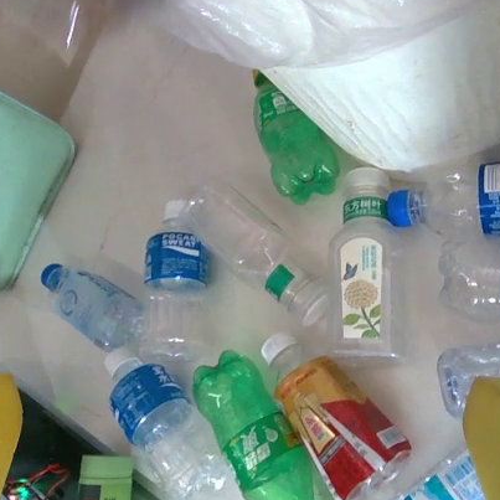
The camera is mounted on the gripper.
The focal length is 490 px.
Quick one: tapping the red-labelled bottle at [357, 450] to move it nearer the green bottle at [264, 450]. left or right side, as seen in the image?
right

Sliding the red-labelled bottle at [357, 450] straight sideways out of the frame, which way is the longer trip, right or left?
left

